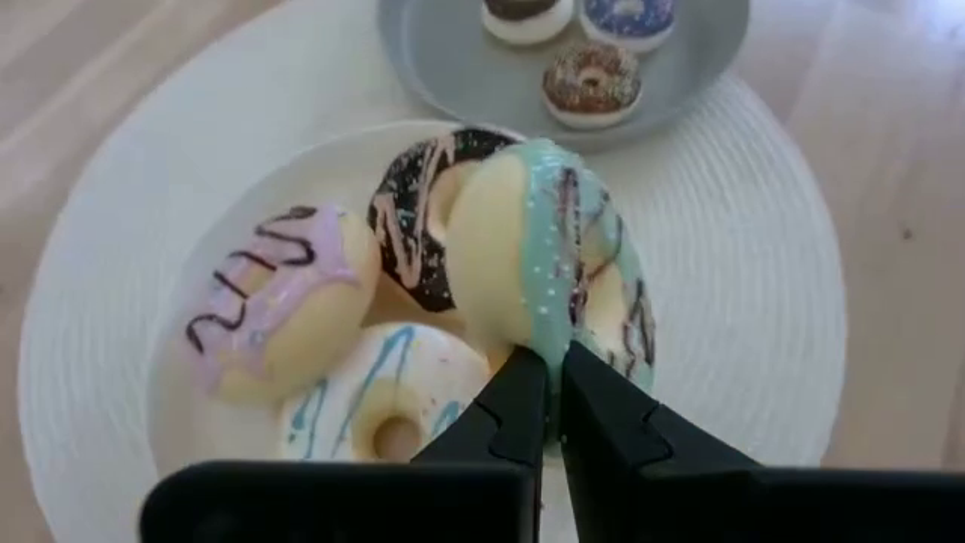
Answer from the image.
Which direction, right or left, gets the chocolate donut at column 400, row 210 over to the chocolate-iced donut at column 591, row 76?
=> Right
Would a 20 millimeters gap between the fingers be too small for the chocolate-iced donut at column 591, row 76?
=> Yes
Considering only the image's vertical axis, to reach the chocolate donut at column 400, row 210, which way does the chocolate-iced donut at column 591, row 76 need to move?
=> Down
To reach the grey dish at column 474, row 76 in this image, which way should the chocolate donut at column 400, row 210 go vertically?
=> Up
